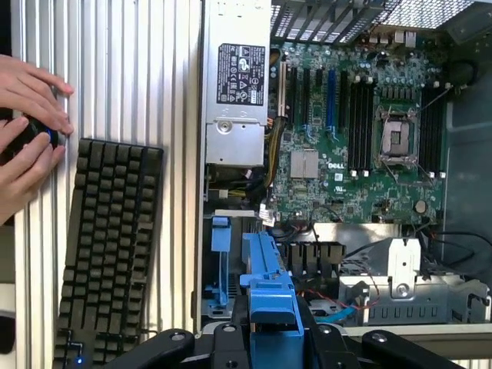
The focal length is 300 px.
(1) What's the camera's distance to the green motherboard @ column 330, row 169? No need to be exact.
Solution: It's roughly 19 in from the lens.
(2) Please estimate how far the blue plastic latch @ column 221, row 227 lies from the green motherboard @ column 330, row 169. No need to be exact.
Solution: Approximately 9 in.
